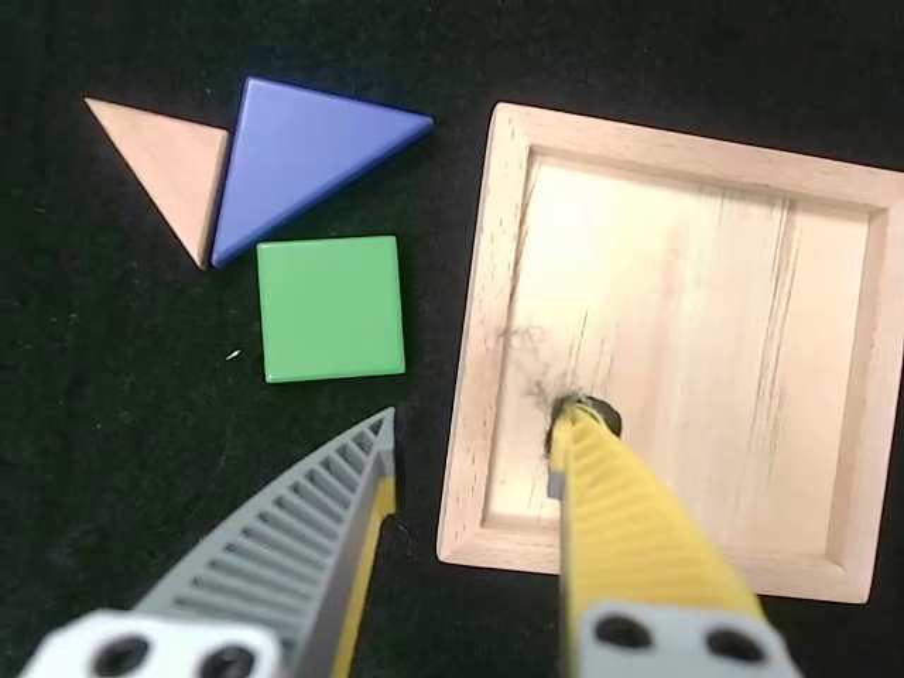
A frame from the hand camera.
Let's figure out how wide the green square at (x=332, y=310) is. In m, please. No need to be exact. 0.03
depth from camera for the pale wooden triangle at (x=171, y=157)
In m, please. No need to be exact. 0.16
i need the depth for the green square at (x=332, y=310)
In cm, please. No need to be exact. 16
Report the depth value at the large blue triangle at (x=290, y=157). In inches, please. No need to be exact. 6
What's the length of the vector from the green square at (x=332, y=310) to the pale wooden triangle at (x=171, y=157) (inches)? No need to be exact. 2
